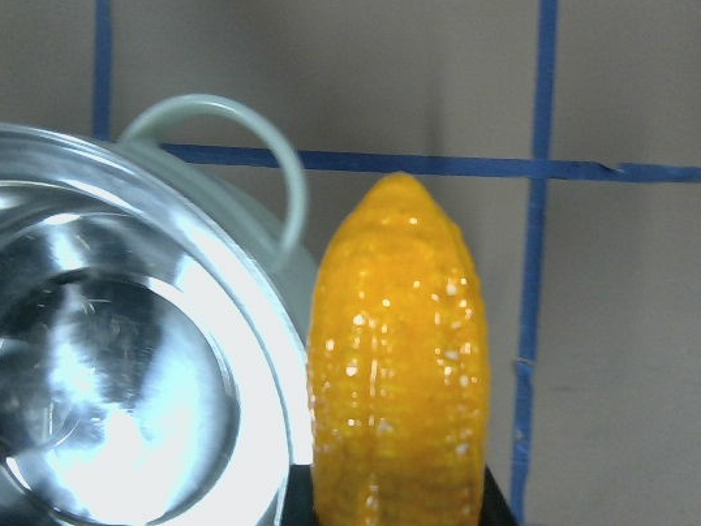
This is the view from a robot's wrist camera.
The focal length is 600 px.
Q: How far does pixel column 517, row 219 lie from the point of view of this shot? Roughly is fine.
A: 33 cm
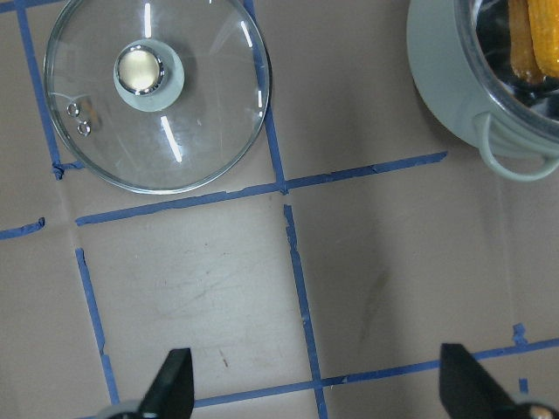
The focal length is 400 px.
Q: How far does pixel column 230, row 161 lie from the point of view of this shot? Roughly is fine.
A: 44 cm
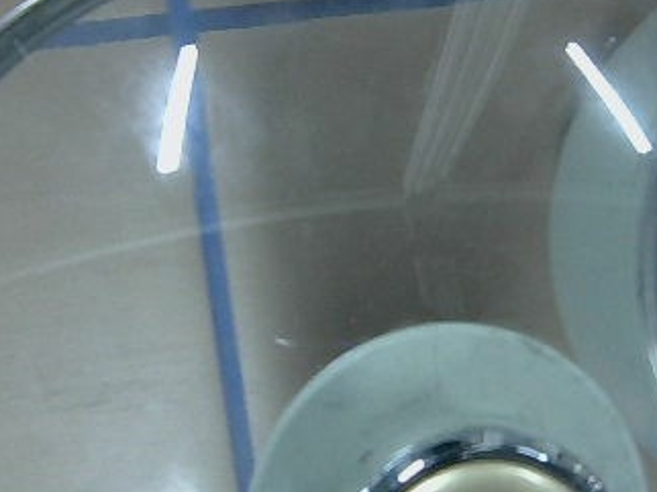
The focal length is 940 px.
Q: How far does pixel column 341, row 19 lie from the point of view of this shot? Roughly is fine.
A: 40 cm
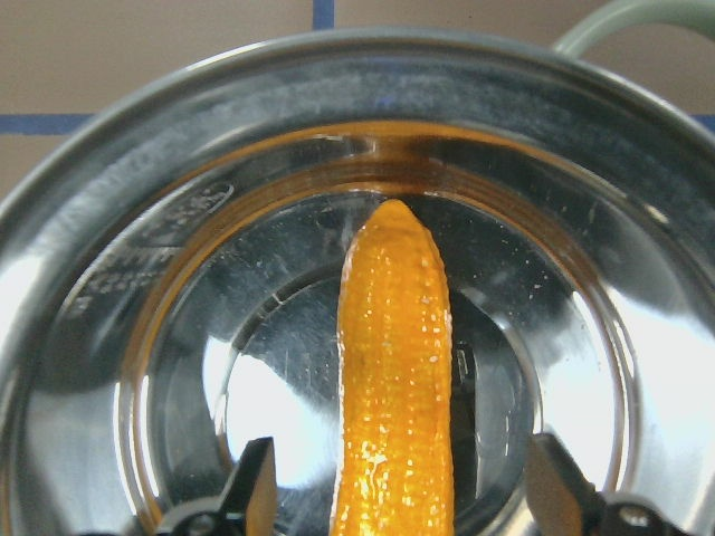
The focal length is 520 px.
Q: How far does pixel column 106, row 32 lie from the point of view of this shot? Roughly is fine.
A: 24 cm
